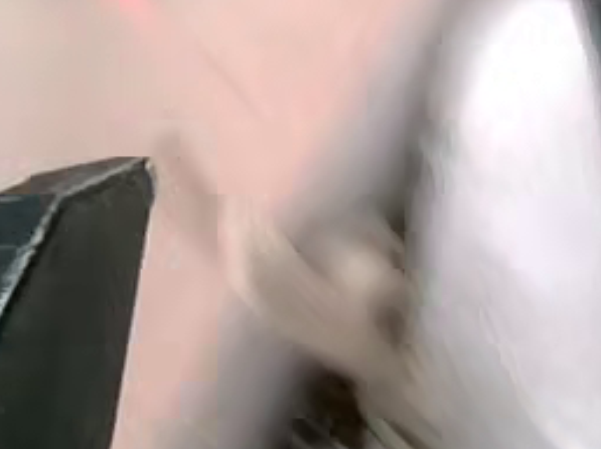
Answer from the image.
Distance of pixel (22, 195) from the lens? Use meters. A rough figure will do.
0.08
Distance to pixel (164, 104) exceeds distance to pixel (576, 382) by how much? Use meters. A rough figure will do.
0.09
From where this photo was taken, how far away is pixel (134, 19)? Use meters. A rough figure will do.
0.24
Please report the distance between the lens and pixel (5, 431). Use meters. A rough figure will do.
0.07
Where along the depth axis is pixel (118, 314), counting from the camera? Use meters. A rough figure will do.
0.09
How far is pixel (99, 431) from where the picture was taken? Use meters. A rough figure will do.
0.09
